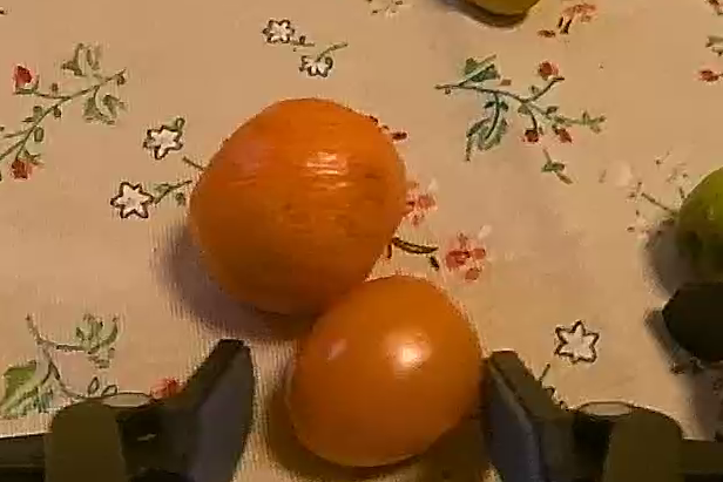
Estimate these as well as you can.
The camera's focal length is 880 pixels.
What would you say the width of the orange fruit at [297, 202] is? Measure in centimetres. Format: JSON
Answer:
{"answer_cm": 3.6}
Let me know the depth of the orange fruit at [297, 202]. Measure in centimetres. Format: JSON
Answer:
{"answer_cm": 15.6}
